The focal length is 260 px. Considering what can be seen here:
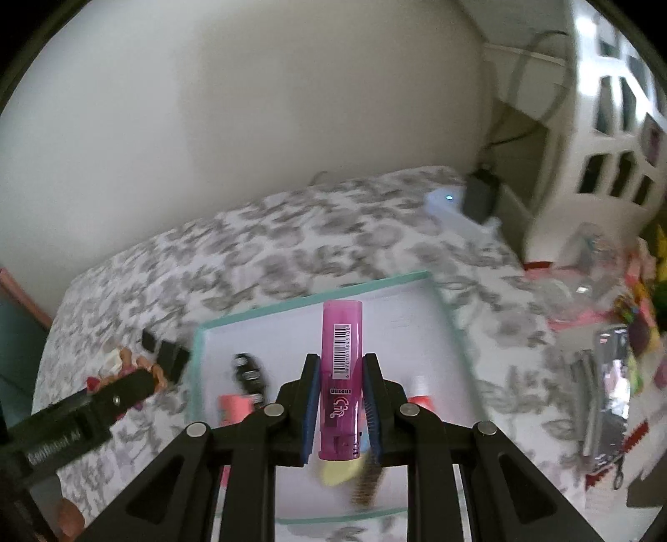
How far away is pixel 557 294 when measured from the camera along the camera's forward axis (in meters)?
0.253

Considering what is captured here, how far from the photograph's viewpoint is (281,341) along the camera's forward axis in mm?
289

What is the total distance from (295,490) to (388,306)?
0.224 m

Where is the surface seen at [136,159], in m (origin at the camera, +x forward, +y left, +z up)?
(0.375, 0.443, 0.296)

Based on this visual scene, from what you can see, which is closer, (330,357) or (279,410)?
(279,410)

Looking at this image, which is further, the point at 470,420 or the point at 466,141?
the point at 466,141

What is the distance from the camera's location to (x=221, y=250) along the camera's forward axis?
0.412 metres

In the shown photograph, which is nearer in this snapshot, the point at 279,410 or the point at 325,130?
the point at 279,410

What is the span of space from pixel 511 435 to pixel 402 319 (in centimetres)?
17.9

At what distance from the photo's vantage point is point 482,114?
1.218 ft

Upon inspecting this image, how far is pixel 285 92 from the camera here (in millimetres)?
345

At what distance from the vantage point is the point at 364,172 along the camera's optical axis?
19.12 inches

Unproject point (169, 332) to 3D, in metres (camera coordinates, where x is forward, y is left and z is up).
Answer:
(0.331, 0.260, -0.061)

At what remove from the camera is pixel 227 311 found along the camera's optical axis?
0.331 meters

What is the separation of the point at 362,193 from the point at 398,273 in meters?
0.192

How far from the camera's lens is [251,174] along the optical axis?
1.534 ft

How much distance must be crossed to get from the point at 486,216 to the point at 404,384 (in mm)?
238
